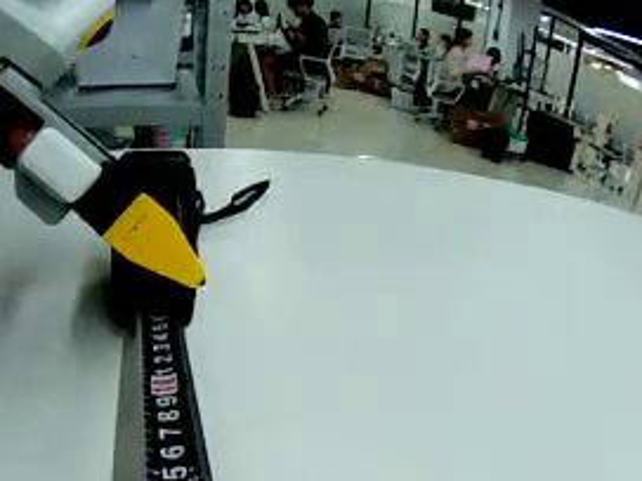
Along the viewing direction, how far away is the spot at pixel x=175, y=36 (cm)? Just the number.
110.3
The spot at pixel x=175, y=36 is how far from the spot at pixel x=296, y=121 (cm)? Just the number.
319.9
how far past the spot at pixel x=79, y=369 is the spot at pixel x=371, y=36, depth-wise
(Unit: cm) Just the number.
571.2
Compute the depth of the spot at pixel x=123, y=241 in camera coordinates. (Unit: cm) Just the number.
21.6
Could you tell me how far apart the spot at pixel x=371, y=36 and the spot at pixel x=79, y=369 really are (cm)? Just the number.
635.0
So how far away from us is the spot at pixel x=520, y=60 in this picture (cm)? Just the number.
497.1
What distance is the spot at pixel x=296, y=121 from the camera at (cm)? Just the number.
425.6
